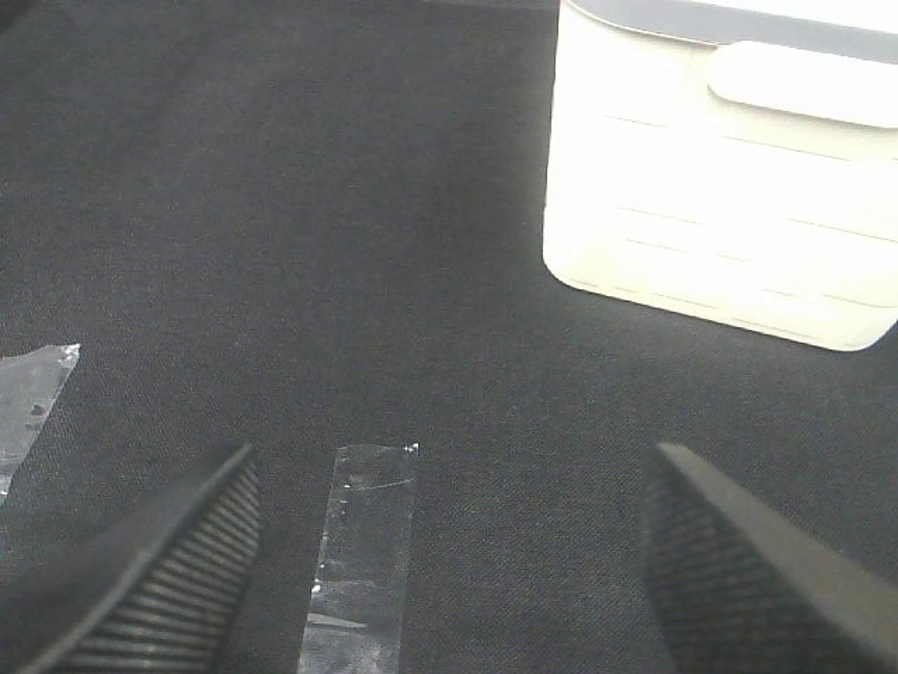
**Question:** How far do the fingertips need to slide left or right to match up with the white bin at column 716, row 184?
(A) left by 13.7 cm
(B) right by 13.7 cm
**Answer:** B

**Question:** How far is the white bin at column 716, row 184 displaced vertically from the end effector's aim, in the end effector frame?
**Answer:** Up by 0.7 cm

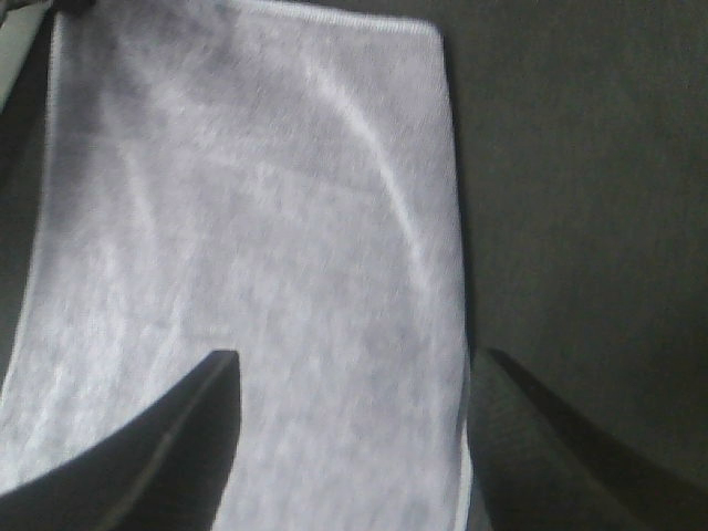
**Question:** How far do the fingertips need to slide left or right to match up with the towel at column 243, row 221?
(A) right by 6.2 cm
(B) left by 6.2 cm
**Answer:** B

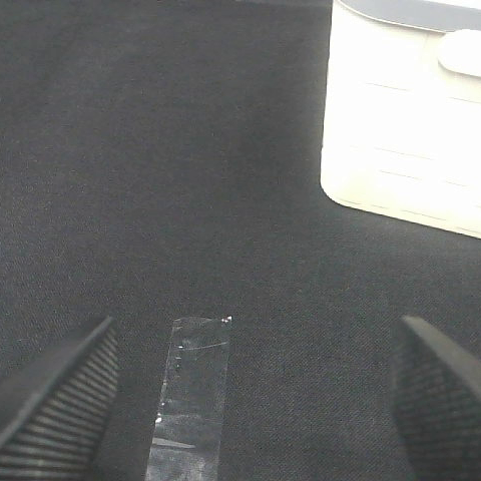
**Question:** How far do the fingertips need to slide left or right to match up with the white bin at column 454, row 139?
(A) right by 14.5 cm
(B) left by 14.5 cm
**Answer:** A

